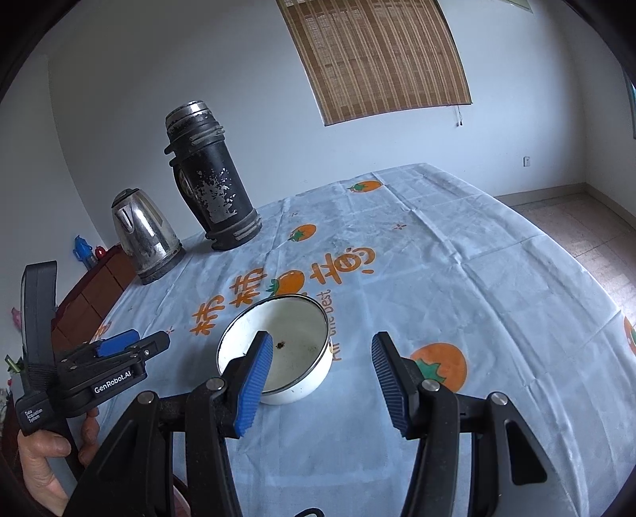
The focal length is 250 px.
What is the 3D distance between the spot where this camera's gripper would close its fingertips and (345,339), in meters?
0.109

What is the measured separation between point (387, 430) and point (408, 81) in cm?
192.8

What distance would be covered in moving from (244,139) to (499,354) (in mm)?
1811

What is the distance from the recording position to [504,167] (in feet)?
4.977

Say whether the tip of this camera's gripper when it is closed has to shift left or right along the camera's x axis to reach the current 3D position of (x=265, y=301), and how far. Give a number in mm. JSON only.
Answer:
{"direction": "left", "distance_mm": 56}

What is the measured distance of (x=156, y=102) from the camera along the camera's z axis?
1210 mm

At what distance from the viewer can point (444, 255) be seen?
28.3cm

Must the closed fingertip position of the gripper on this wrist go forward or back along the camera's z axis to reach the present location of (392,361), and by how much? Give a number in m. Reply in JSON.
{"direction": "back", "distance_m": 0.037}

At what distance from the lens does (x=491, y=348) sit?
168mm

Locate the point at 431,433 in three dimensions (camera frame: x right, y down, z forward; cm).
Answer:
(3.2, 4.6, 5.4)

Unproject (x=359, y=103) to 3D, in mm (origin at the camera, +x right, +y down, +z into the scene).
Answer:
(269, -1187, 1384)

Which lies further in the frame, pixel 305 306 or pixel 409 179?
pixel 409 179

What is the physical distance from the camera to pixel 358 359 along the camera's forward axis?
0.210m

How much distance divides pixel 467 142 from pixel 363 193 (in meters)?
1.623

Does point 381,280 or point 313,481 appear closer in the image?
point 313,481

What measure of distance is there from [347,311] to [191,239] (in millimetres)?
635

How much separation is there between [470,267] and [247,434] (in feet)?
0.966

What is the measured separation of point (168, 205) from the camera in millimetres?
1751

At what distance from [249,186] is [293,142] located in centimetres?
46.9

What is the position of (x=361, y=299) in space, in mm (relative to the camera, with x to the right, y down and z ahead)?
(46, 29, 271)

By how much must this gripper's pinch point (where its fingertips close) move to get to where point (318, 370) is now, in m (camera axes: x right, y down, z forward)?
(-0.003, 0.035, 0.042)

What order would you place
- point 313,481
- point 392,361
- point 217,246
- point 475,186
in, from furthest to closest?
point 475,186, point 217,246, point 313,481, point 392,361

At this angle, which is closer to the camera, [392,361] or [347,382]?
[392,361]

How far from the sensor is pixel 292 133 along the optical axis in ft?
4.866

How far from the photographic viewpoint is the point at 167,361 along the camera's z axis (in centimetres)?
27.6

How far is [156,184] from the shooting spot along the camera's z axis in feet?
5.339

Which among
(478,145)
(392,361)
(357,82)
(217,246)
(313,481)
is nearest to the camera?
(392,361)
